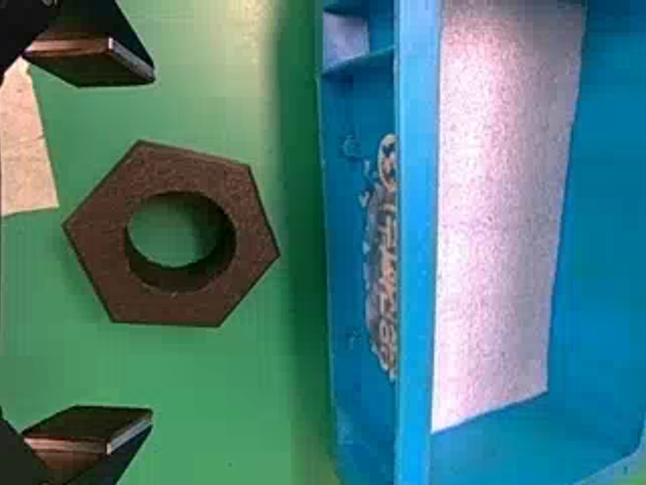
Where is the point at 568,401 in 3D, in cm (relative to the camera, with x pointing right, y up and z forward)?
(22.0, -14.3, 36.8)

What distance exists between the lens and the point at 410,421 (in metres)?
0.22

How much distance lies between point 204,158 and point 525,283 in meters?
0.28

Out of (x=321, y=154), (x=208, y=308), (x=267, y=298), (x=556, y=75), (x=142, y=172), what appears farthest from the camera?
(x=556, y=75)

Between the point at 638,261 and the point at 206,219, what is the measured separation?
0.30 metres

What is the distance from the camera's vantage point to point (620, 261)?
1.012 ft

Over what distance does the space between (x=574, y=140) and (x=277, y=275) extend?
0.842ft

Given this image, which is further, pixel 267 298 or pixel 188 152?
pixel 267 298

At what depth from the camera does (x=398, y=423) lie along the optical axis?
220mm

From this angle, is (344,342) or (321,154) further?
(344,342)

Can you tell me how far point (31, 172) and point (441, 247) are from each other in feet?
0.82

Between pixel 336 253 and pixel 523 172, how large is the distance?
0.538ft

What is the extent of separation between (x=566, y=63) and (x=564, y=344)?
23.4cm

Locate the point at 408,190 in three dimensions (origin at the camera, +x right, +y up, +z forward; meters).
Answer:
(0.038, 0.023, 0.190)

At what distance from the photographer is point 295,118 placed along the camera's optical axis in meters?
0.27

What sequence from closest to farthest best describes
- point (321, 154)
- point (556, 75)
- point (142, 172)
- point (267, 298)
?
point (142, 172), point (321, 154), point (267, 298), point (556, 75)

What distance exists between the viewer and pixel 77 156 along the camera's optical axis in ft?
0.78

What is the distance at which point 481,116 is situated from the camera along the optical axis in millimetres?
295

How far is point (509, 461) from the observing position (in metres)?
0.32

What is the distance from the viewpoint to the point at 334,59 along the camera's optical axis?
24.7cm

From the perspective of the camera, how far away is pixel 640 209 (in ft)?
0.95

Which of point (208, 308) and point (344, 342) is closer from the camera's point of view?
point (208, 308)

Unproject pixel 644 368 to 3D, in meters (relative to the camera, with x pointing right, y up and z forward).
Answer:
(0.240, -0.095, 0.300)
